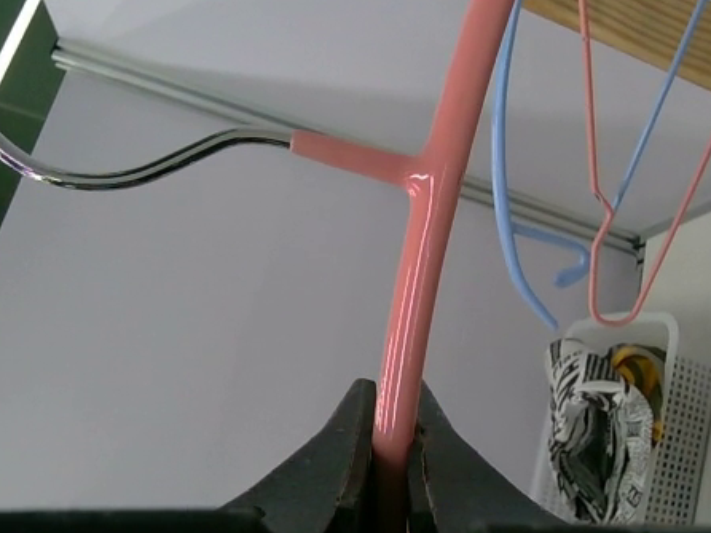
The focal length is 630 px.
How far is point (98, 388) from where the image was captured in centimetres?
84.8

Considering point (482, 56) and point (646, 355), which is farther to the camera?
point (646, 355)

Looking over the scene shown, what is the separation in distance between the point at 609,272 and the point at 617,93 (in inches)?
16.31

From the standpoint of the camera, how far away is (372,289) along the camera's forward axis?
3.133 feet

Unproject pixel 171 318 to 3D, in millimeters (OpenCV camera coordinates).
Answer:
(-254, 73, 887)

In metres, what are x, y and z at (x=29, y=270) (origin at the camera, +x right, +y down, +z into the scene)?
(-0.433, 0.007, 0.865)

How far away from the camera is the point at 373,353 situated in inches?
36.75

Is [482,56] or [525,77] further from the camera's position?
[525,77]

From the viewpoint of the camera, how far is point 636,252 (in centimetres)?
104.7

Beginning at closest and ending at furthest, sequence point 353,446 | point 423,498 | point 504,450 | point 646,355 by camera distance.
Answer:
point 423,498, point 353,446, point 646,355, point 504,450

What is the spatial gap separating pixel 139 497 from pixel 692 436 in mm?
706

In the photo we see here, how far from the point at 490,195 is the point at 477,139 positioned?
144 mm

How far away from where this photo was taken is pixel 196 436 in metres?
0.857

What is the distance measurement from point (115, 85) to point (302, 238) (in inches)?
13.59

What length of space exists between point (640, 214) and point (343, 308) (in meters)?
0.497

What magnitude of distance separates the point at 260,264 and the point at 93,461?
1.128 ft

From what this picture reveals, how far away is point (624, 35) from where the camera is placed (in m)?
0.369

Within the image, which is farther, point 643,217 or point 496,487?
point 643,217

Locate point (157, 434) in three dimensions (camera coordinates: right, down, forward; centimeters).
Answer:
(-26.5, 22.6, 84.8)

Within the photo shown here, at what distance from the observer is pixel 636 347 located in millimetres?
726

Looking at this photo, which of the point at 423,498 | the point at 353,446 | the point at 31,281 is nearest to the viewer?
the point at 423,498

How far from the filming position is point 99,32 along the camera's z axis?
0.885 m

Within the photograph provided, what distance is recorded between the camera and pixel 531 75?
0.731 m
